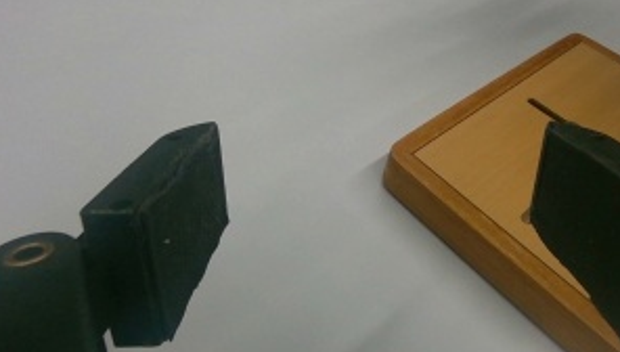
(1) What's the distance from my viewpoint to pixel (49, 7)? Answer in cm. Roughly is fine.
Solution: Roughly 28 centimetres.
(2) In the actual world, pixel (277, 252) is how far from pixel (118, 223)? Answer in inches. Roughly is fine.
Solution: Close to 4 inches.
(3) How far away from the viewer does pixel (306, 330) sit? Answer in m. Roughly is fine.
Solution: It's 0.16 metres away.
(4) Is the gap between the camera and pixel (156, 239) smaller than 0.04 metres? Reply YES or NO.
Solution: NO
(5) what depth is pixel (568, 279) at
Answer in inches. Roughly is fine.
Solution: 6 inches.
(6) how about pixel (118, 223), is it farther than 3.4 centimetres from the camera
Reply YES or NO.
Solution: YES
